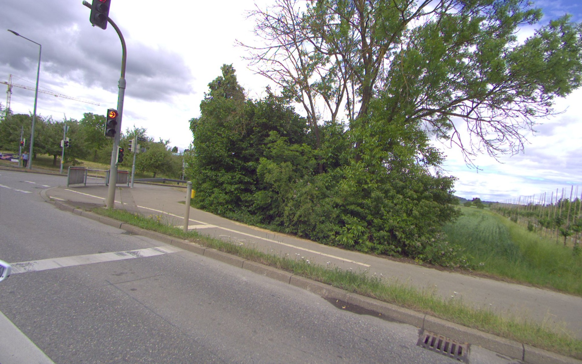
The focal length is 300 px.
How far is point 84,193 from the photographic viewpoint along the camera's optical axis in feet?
47.0

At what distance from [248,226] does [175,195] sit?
10.4 m

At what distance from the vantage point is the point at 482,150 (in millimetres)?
11277

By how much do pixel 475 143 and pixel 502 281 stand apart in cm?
501

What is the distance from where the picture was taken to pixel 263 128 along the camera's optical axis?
43.5 feet

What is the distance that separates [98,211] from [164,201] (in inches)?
288

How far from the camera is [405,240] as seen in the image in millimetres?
9798

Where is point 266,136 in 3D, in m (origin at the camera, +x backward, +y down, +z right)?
(-13.64, -2.36, -1.19)

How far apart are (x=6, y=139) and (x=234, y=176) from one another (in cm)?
4765

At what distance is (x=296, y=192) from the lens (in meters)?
10.7

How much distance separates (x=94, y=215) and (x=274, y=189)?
546cm

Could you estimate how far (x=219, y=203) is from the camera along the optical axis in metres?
13.3

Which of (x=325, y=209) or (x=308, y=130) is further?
(x=308, y=130)

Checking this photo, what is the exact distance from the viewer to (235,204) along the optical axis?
13.2m

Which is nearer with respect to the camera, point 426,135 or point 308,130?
point 426,135

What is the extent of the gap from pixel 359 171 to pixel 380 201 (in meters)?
1.22

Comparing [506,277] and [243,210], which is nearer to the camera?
[506,277]

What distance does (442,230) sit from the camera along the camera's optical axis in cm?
1152

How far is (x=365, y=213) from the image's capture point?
34.7ft

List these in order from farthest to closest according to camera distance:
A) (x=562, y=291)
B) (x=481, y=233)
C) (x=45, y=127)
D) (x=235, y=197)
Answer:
(x=45, y=127) → (x=481, y=233) → (x=235, y=197) → (x=562, y=291)

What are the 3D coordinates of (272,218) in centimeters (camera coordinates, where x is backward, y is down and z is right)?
(-1292, 117, -86)

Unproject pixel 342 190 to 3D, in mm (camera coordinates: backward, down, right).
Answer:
(-10027, 21, 1682)

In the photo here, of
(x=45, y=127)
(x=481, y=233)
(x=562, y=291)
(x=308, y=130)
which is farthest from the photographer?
(x=45, y=127)
